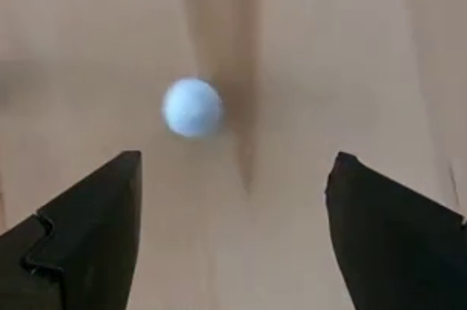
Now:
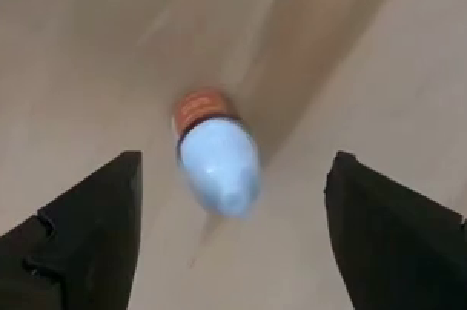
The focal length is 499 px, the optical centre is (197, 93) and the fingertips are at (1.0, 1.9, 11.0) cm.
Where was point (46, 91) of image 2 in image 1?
[78, 161]
